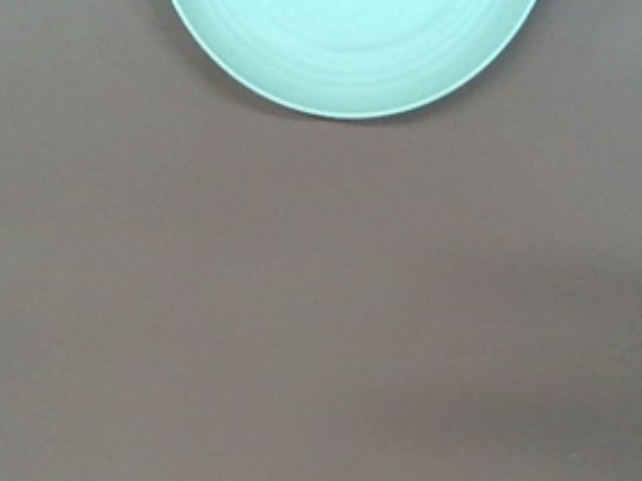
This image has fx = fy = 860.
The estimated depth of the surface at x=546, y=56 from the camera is 20in.
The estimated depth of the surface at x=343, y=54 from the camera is 20in.
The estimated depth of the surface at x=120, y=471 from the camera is 23in.
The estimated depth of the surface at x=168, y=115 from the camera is 21in.
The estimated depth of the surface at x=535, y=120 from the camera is 21in.
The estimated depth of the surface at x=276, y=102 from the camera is 20in.
